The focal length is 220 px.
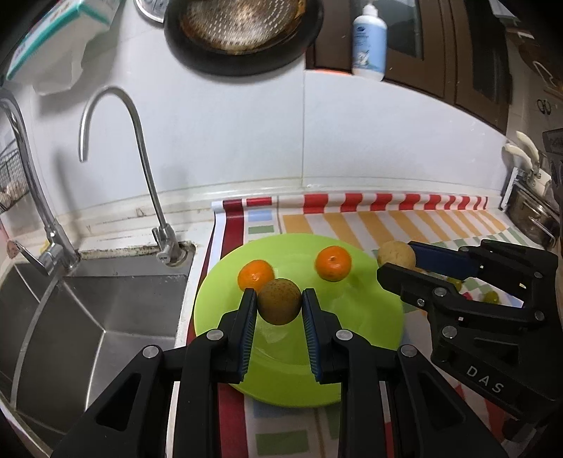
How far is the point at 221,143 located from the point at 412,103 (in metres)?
0.351

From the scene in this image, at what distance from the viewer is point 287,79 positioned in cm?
25.8

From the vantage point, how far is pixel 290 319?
0.114m

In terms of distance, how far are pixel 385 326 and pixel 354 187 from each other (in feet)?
0.871

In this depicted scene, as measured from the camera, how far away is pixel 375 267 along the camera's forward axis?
0.246m

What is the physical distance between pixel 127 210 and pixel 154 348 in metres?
0.379

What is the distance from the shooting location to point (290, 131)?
1.022 ft

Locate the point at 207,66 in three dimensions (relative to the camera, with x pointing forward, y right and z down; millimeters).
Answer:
(216, -100, -240)

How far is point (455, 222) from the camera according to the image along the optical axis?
1.195ft

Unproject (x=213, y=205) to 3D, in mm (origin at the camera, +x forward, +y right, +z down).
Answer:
(344, -108, -56)

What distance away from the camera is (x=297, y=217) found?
372 millimetres

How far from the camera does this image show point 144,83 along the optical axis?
22.2 cm

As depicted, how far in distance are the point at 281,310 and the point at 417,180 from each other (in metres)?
0.437

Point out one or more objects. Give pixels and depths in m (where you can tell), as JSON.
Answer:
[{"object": "steel pot", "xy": [531, 211]}, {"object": "lime green plate", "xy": [352, 317], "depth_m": 0.209}, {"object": "black pan", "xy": [243, 31]}, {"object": "brown round fruit", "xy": [279, 301], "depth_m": 0.110}, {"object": "steel sink", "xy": [88, 317]}, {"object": "lotion bottle", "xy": [369, 42]}]

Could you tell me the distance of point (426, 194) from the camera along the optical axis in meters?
0.377

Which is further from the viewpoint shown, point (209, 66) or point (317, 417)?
point (209, 66)

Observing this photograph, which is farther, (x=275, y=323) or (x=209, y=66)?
(x=209, y=66)

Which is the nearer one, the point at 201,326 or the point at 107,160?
the point at 201,326
